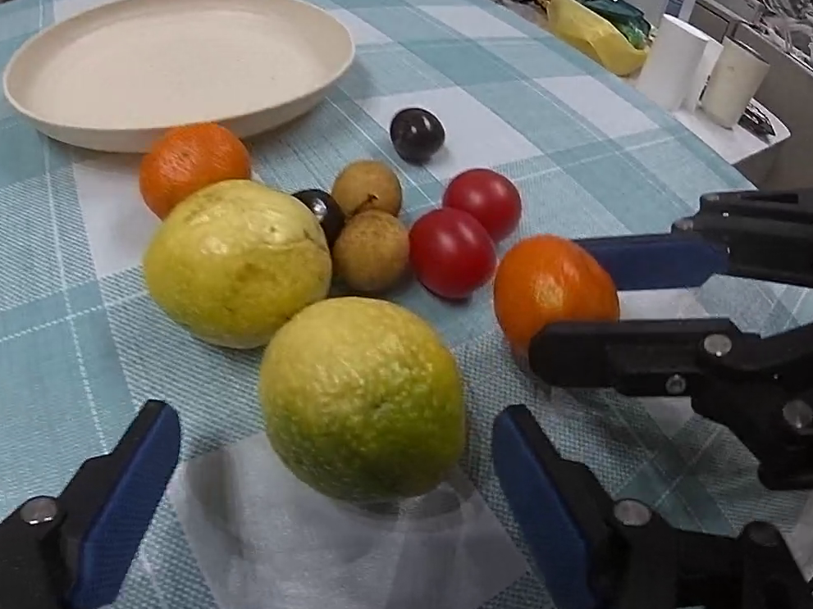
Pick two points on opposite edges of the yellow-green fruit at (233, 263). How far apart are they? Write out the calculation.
True size ~ 4.8 cm
Endpoints: (168, 315), (306, 207)
Apparent size = sqrt((306 - 168)**2 + (315 - 207)**2) = 175 px
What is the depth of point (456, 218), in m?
0.164
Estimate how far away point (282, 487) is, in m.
0.128
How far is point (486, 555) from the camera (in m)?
0.118
